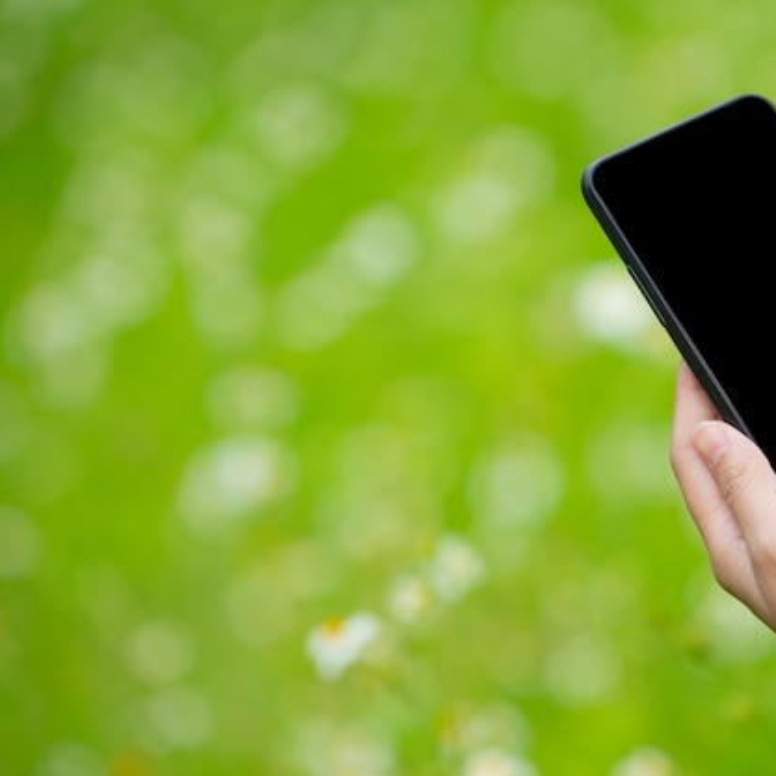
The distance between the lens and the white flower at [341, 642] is 65 centimetres.
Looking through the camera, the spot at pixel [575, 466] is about 82 centimetres away.
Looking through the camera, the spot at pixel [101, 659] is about 79 centimetres away.
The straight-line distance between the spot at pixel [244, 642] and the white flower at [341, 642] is 16 centimetres.
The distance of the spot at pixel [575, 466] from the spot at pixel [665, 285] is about 22 centimetres.
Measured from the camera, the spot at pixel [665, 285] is 62 centimetres away.
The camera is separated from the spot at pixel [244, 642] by 79 centimetres.
